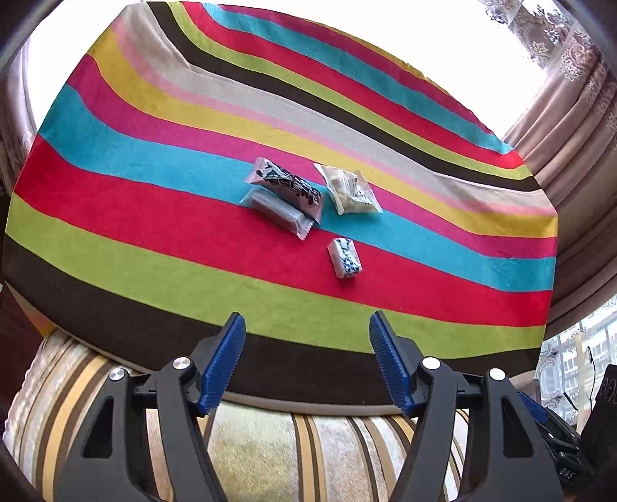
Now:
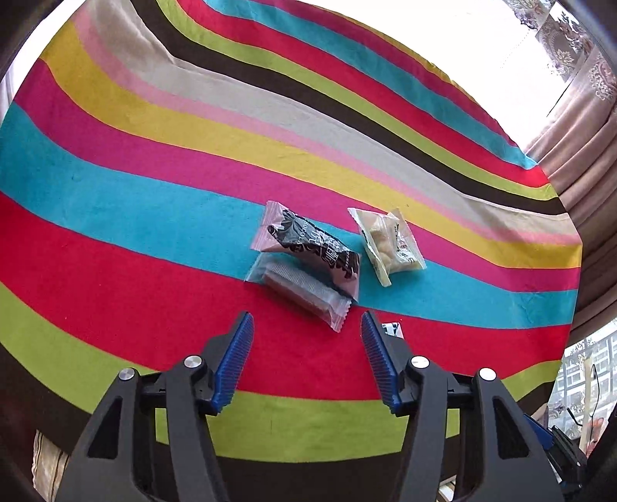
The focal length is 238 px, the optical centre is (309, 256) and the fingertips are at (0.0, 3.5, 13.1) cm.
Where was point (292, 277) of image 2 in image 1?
[270, 200]
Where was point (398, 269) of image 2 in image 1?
[355, 209]
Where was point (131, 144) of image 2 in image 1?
[158, 124]
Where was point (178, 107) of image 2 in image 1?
[193, 101]
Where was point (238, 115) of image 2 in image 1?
[239, 108]
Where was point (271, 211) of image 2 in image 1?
[259, 162]
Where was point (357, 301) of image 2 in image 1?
[319, 224]
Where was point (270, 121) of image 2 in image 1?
[264, 112]
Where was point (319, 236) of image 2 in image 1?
[289, 175]
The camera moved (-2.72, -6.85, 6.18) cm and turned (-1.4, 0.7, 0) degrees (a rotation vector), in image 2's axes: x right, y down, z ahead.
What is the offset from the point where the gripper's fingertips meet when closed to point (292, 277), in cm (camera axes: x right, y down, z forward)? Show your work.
Match in image 1: (270, 200)
Lens distortion: small
With the camera's turn undone = (270, 200) rotated by (1.4, -0.7, 0) degrees = (267, 194)
Disparity in y = 194 − 277 = -83 px
Pixels from centre = 194 − 256 = -62 px
Depth = (focal length × move down − pixels from centre × move ahead) ÷ disparity = (238 × (-6.85) − (-62) × 6.18) ÷ (-83) = (-1630.3 − (-383.16)) ÷ (-83) = -1247.14 ÷ (-83) = 15.0 cm
Right of the camera = (x − centre x) × depth ÷ focal length = (292 − 309) × 15.0 ÷ 238 = -1.1 cm
Down from the camera = (y − centre y) × depth ÷ focal length = (277 − 256) × 15.0 ÷ 238 = 1.3 cm
Offset = (right, down, depth) − fingertips = (-1.1, 1.3, 15.0) − (0.0, 3.5, 13.1) = (-1.1, -2.2, 1.9) cm
Would closing now pinch that exact spot? no
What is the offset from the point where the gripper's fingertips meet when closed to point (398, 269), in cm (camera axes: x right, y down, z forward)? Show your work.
Match in image 1: (355, 209)
Lens distortion: small
With the camera's turn undone = (355, 209) rotated by (1.4, -0.7, 0) degrees = (352, 203)
Disparity in y = 203 − 269 = -66 px
Pixels from centre = 203 − 256 = -53 px
Depth = (focal length × move down − pixels from centre × move ahead) ÷ disparity = (238 × (-6.85) − (-53) × 6.18) ÷ (-66) = (-1630.3 − (-327.54)) ÷ (-66) = -1302.76 ÷ (-66) = 19.7 cm
Right of the camera ≈ 7.8 cm
Down from the camera ≈ 1.1 cm
Offset = (right, down, depth) − fingertips = (7.8, 1.1, 19.7) − (0.0, 3.5, 13.1) = (7.8, -2.4, 6.6) cm
Would closing now pinch that exact spot? no
